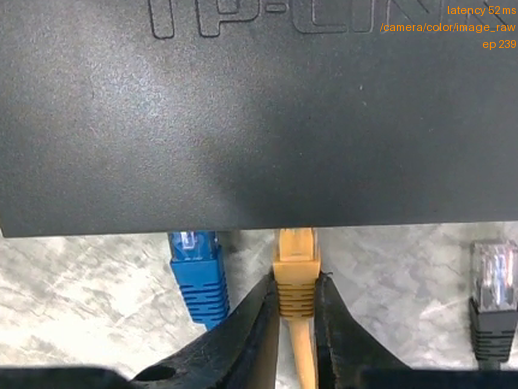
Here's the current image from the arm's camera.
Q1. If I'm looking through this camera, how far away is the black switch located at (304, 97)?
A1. Estimated at 105 mm.

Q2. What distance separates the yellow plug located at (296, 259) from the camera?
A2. Looks like 135 mm.

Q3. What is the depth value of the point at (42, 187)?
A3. I'd say 118 mm.

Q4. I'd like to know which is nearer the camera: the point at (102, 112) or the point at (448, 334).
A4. Looks like the point at (102, 112).

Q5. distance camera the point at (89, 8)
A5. The camera is 102 mm from the point at (89, 8).

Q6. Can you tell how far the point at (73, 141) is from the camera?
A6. Estimated at 113 mm.

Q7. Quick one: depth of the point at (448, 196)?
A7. About 111 mm.

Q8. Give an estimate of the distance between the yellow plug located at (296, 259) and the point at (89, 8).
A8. That's roughly 79 mm.

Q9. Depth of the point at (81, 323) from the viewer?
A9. It's 160 mm away.

